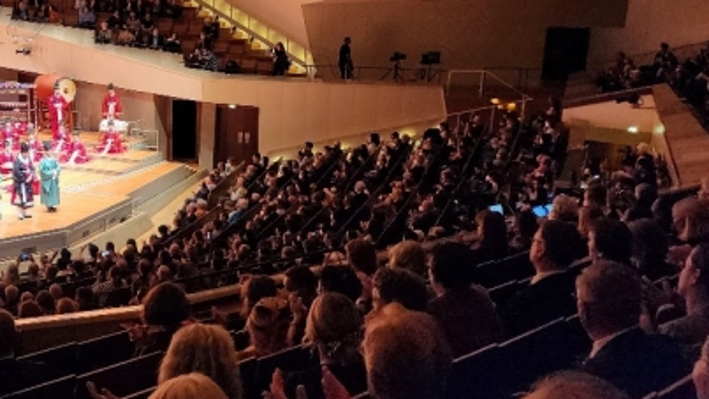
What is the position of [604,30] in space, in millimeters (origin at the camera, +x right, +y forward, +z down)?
(5057, 20422, -3455)

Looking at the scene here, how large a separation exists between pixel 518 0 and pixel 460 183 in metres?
10.9

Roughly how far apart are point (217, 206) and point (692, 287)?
11908mm

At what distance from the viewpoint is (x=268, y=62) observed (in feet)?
70.8

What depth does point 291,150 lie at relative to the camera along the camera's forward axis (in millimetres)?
20677

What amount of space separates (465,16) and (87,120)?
416 inches

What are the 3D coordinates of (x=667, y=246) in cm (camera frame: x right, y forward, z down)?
(146, 466, 23)

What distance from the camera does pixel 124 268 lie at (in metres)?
9.04

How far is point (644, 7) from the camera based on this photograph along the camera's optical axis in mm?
19251

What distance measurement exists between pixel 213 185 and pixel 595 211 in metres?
12.3

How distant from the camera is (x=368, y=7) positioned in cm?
2138

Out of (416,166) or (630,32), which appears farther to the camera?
(630,32)

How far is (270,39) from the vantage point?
22196mm

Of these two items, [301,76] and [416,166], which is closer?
[416,166]

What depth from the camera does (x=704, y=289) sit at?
351 cm

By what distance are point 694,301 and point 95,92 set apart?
22.9m

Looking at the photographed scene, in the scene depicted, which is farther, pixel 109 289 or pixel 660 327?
pixel 109 289

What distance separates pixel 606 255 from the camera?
408 cm

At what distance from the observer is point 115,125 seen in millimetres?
21828

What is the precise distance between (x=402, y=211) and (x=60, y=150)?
12.6 meters

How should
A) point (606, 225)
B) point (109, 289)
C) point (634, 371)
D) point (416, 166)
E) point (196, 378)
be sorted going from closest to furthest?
point (196, 378) → point (634, 371) → point (606, 225) → point (109, 289) → point (416, 166)

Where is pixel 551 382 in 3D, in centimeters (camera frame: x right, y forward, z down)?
(37, 185, 35)

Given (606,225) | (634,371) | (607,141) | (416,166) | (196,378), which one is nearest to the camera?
(196,378)
